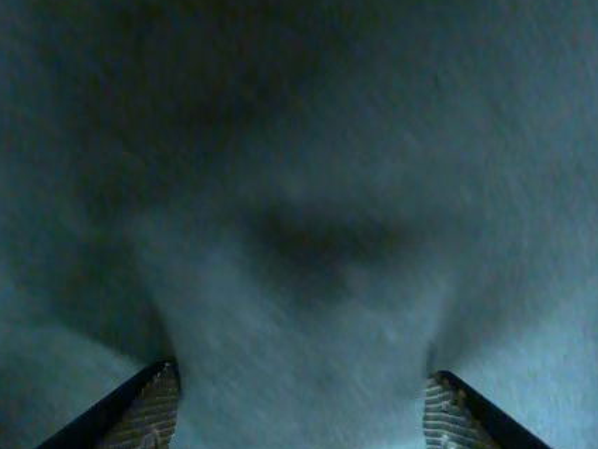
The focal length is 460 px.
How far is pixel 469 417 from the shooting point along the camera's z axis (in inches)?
2.78

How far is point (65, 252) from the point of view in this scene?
80 millimetres

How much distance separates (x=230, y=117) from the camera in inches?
2.67

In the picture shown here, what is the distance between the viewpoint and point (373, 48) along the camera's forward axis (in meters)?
0.063

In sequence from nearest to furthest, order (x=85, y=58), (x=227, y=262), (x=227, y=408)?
1. (x=85, y=58)
2. (x=227, y=262)
3. (x=227, y=408)

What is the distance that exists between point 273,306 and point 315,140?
0.035 metres

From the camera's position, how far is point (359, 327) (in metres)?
0.093

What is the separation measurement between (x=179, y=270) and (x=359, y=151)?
0.127 feet

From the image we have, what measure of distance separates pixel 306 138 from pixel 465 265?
4.0 centimetres

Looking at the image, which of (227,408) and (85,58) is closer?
(85,58)

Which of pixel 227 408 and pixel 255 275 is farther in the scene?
pixel 227 408

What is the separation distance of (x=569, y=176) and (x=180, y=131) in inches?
2.52

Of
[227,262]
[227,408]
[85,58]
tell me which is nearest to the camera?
[85,58]

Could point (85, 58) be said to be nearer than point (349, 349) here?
Yes

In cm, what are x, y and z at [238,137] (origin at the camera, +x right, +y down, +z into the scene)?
(-0.9, -1.3, 7.0)

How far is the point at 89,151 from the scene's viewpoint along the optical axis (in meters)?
0.070

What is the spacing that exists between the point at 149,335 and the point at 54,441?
3.1cm

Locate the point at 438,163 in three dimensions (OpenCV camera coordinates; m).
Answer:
(0.023, -0.010, 0.074)

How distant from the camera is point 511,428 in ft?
0.217

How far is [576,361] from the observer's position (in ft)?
0.336

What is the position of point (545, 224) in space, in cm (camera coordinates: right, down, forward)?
(4.4, 0.0, 8.1)

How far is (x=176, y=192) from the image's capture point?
7.4cm
